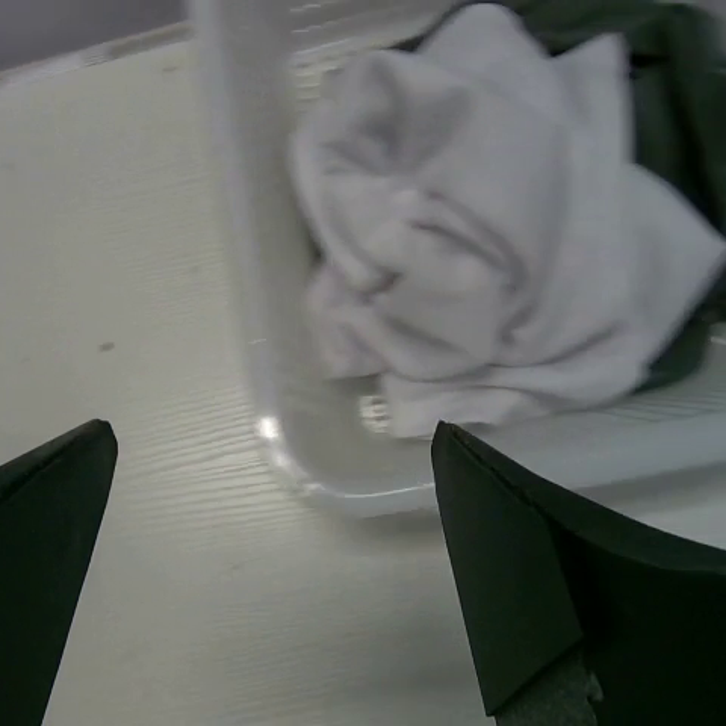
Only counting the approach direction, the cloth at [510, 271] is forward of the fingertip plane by 10.7 cm.
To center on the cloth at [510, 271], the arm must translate right.
